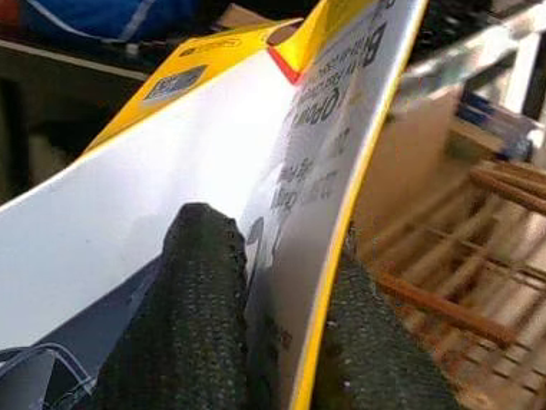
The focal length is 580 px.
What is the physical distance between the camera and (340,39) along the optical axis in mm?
115

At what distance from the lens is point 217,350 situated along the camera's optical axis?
0.062m

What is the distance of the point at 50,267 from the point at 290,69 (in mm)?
72

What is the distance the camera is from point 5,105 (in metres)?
0.945

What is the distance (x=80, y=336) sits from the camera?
112 millimetres

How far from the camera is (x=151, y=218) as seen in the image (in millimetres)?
121

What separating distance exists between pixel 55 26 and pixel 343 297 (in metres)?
0.854

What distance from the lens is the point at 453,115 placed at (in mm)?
1163

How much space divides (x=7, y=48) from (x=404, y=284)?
2.208ft

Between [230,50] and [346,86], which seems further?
[230,50]

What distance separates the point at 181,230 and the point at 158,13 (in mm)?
793

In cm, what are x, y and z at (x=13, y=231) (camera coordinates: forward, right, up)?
(10.2, -4.7, -0.5)

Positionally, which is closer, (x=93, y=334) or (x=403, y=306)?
(x=93, y=334)

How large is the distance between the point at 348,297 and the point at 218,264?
18 millimetres

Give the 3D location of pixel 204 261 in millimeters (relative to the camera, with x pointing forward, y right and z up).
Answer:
(78, -9, -8)

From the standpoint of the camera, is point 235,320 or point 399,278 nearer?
point 235,320

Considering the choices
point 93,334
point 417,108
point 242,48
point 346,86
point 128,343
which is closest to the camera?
point 128,343

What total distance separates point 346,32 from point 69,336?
0.080 m

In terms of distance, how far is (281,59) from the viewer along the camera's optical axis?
14.0 cm

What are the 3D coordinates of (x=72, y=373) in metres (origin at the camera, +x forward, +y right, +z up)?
(0.111, -0.039, -0.033)

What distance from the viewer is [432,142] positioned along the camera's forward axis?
1015 millimetres

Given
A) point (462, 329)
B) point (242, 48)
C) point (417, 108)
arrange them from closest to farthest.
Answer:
point (242, 48), point (462, 329), point (417, 108)

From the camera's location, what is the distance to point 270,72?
137 millimetres
